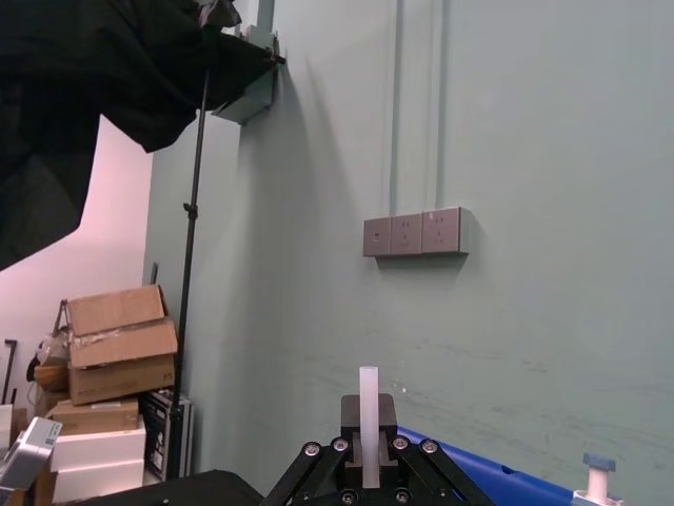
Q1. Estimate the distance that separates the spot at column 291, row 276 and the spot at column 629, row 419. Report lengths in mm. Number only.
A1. 889

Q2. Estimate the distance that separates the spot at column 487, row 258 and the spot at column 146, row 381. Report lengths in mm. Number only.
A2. 1550

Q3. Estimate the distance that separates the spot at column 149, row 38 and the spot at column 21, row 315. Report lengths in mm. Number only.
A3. 1848

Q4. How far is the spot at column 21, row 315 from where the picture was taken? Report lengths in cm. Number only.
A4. 216.0

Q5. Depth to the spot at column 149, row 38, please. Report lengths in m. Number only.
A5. 1.039

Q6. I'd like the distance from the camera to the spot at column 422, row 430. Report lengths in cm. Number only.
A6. 84.0

